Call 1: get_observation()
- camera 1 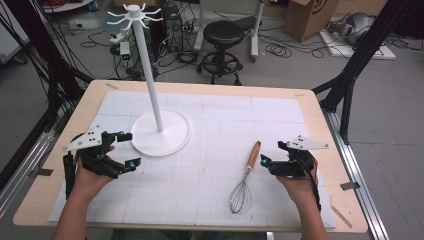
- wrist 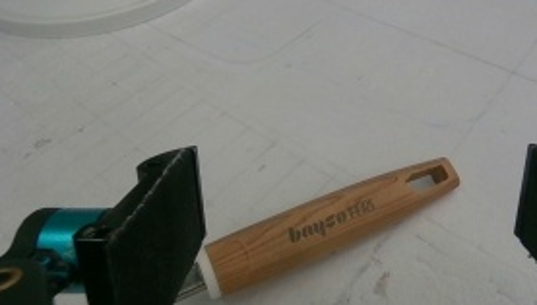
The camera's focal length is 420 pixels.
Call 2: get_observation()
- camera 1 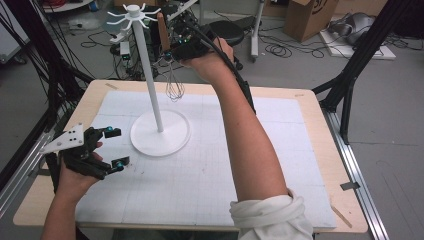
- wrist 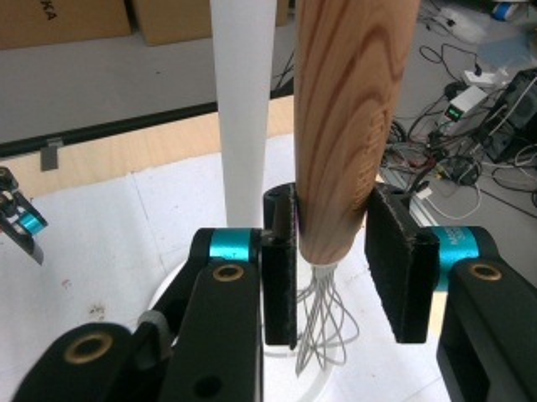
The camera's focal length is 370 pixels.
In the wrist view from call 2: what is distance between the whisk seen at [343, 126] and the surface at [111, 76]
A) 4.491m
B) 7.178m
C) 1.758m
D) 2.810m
C

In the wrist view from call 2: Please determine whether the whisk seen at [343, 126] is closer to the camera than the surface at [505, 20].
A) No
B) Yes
B

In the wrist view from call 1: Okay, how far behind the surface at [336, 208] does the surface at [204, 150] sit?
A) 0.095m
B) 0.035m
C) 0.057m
C

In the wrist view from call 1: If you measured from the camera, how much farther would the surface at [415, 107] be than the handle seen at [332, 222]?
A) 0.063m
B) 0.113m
A

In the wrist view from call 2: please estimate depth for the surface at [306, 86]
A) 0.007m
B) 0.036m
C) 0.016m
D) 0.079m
D

